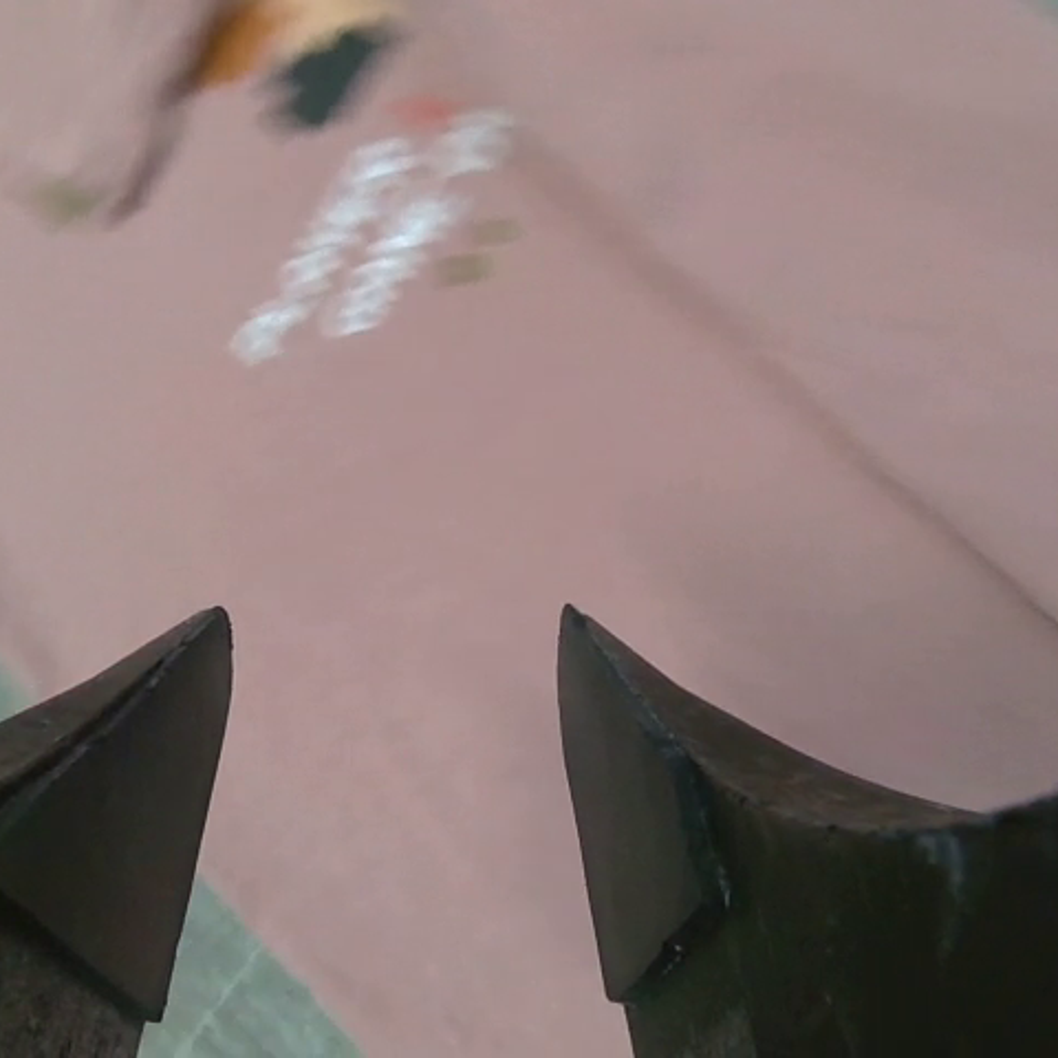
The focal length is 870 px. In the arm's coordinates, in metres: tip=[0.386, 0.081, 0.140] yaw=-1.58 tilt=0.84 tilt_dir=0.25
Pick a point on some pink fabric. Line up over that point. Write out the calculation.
Pink fabric: pixel (763, 395)
Going straight down, the gripper lands at: (518, 557)
Gap right in the image ≈ 0.071 m
Gap up in the image ≈ 0.049 m
Image right, in the arm's axes = (cos(yaw), sin(yaw)) = (cos(-1.58), sin(-1.58)) = (-0.009, -1.000)
Image up, in the arm's axes = (-sin(yaw), cos(yaw)) = (1.000, -0.009)
Move = gap right * image right + gap up * image up = 0.071 * (-0.009, -1.000) + 0.049 * (1.000, -0.009) = (0.048, -0.071) m
Goal = tip + move = (0.386, 0.081) + (0.048, -0.071) = (0.434, 0.010) m
Length of the move = sqrt(0.048^2 + (-0.071)^2) = 0.086 m
Lined up before moving (within 0.02 m)? 0.086 >= 0.02, so no
